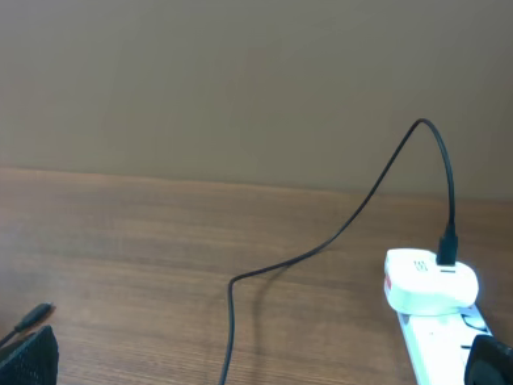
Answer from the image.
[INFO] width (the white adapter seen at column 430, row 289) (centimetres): 7.0
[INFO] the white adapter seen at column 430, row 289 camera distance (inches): 13.0
